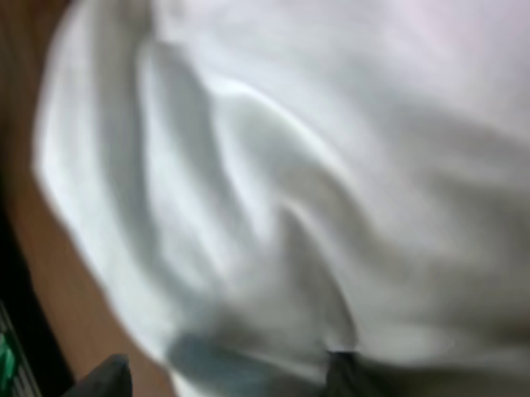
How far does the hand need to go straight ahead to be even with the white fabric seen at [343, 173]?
1.9 cm.
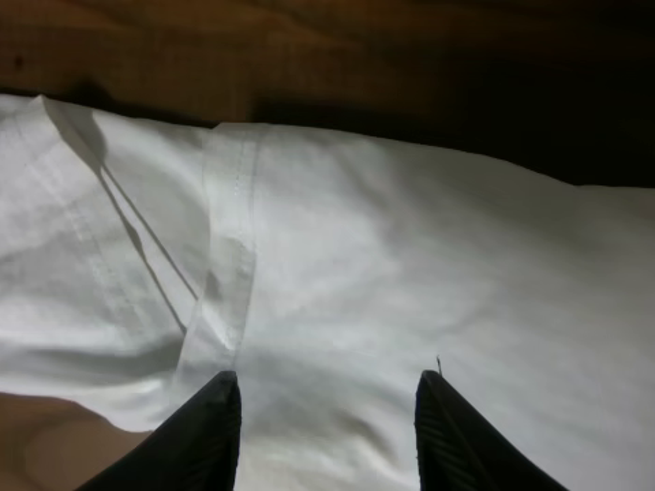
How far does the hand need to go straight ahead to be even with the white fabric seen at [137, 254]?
9.7 cm.
